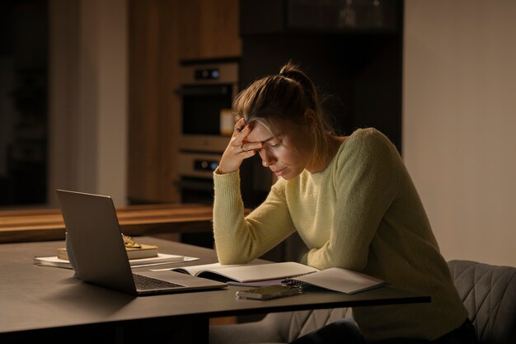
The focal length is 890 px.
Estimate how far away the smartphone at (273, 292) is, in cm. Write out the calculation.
Opposite edges: (236, 297), (301, 288)
Real span parallel to the image plane ~ 14.0 cm
Span in pixels = sqrt((301 - 236)**2 + (297 - 288)**2) = 66 px
Distance from the camera = focal length * real span / span in pixels = 890 * 14.0 / 66 = 188.8 cm
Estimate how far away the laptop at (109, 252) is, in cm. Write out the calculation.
Opposite edges: (57, 189), (193, 291)
Real span parallel to the image plane ~ 38.4 cm
Span in pixels = sqrt((193 - 57)**2 + (291 - 189)**2) = 170 px
Distance from the camera = focal length * real span / span in pixels = 890 * 38.4 / 170 = 201.0 cm
